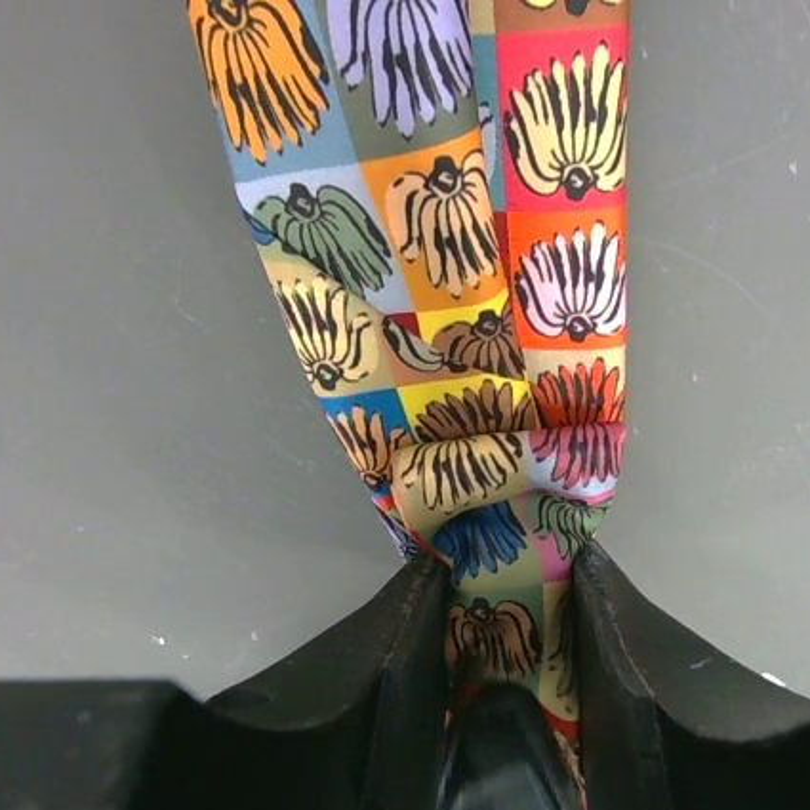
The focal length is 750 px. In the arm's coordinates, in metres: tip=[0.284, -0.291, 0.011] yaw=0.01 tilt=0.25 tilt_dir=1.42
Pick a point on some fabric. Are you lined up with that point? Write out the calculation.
Fabric: at (425, 151)
Where the gripper would land: (510, 554)
Gap right in the picture: about -0.009 m
Gap up in the picture: about 0.081 m
Picture right, in the arm's axes = (cos(yaw), sin(yaw)) = (cos(0.01), sin(0.01)) = (1.000, 0.010)
Picture up, in the arm's axes = (-sin(yaw), cos(yaw)) = (-0.010, 1.000)
Move = gap right * picture right + gap up * picture up = -0.009 * (1.000, 0.010) + 0.081 * (-0.010, 1.000) = (-0.010, 0.081) m
New position = tip + move = (0.284, -0.291) + (-0.010, 0.081) = (0.274, -0.210) m
Distance to move = sqrt((-0.010)^2 + 0.081^2) = 0.082 m
Lined up (within 0.02 m)? 0.082 >= 0.02, so no
